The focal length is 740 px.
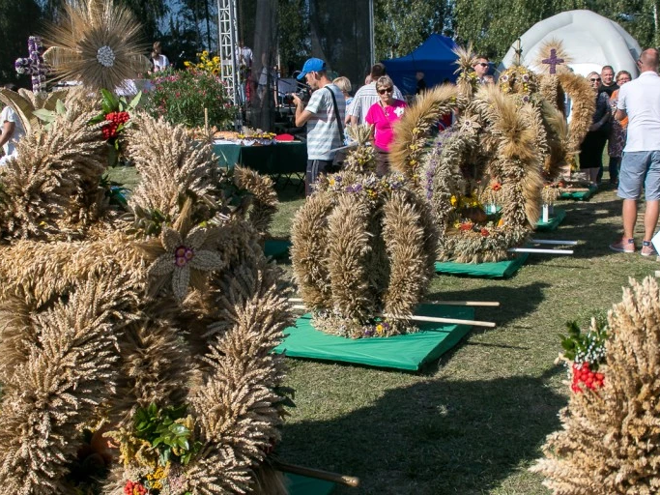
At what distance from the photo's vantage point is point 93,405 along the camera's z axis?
271 cm

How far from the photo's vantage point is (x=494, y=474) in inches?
139

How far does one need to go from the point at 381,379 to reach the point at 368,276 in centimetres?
89

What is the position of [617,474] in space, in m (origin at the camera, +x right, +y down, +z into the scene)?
(0.92, 0.72, 2.37)

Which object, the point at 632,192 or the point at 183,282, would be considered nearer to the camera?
the point at 183,282

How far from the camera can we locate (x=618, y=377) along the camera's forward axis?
240cm

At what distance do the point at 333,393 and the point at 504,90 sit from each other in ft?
18.5

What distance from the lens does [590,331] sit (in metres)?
2.57

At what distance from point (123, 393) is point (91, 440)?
53cm

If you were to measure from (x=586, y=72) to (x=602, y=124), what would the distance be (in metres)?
9.44

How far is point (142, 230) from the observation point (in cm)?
281

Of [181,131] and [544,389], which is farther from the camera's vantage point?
[544,389]

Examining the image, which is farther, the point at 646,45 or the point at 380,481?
the point at 646,45

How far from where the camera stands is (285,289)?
3046mm

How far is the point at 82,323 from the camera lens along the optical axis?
2.67 metres

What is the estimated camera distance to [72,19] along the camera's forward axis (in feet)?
11.4

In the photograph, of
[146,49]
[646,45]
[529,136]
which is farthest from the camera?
[646,45]

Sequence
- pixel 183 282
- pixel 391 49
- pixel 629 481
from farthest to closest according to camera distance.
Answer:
pixel 391 49, pixel 183 282, pixel 629 481

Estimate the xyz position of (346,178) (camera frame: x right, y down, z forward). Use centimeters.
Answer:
(12, -49, 531)

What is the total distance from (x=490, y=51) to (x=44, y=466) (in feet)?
103

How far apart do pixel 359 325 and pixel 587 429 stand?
2935 millimetres

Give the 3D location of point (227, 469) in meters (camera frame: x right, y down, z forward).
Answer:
(-0.37, 0.80, 2.69)

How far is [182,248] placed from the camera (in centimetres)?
280
